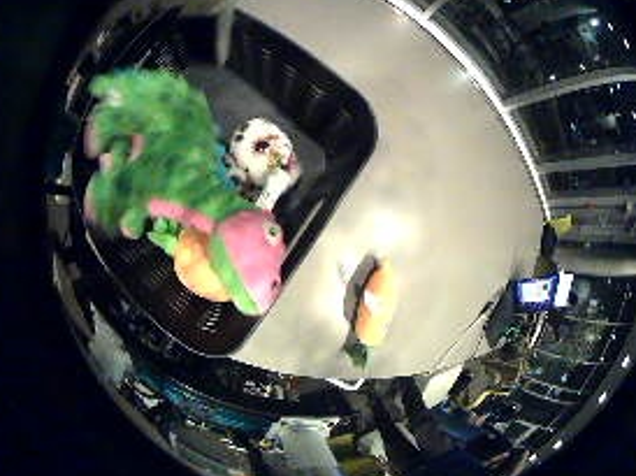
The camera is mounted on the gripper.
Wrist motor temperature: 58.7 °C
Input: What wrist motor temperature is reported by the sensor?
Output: 58.7 °C
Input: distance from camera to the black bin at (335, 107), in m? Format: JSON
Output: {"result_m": 0.156}
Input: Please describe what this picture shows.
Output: A wide-angle view shows a black bin holding a green and pink plush toy and other items on a pale table, with an orange object lying beside the bin.
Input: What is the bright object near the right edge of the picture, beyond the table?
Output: A lit screen.
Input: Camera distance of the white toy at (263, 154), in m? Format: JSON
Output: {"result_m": 0.173}
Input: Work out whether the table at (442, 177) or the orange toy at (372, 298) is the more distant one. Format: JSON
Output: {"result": "table"}
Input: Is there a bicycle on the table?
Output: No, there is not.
